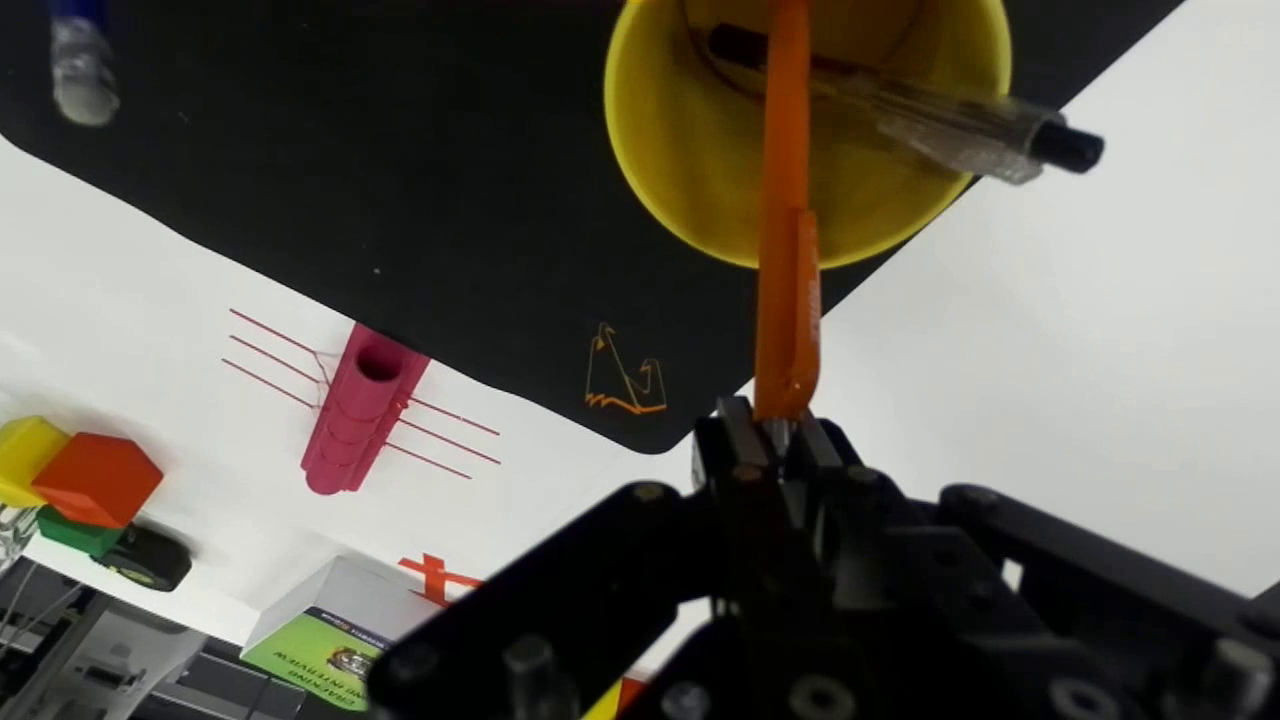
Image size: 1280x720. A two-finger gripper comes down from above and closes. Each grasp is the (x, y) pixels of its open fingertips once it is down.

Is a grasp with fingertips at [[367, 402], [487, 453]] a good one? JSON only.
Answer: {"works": false, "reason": "finger_hits_object"}

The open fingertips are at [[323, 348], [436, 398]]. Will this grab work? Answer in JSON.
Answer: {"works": false, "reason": "off_balance"}

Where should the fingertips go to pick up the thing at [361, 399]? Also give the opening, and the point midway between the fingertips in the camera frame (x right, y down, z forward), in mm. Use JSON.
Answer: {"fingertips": [[317, 402], [401, 439]], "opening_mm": 55, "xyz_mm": [-170, 39, 430]}

